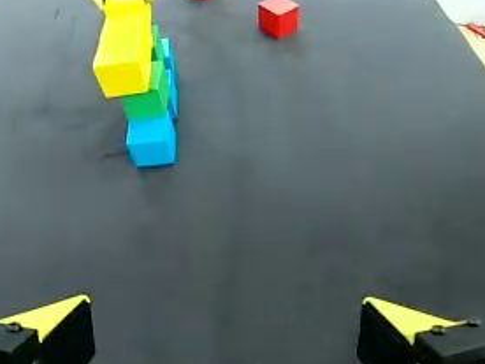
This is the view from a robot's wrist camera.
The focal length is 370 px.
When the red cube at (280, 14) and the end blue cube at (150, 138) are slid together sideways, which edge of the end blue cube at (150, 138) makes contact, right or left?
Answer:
Right
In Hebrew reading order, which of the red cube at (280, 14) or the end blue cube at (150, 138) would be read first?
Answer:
The red cube
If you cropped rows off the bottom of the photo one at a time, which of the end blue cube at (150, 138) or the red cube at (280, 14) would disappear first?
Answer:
The end blue cube
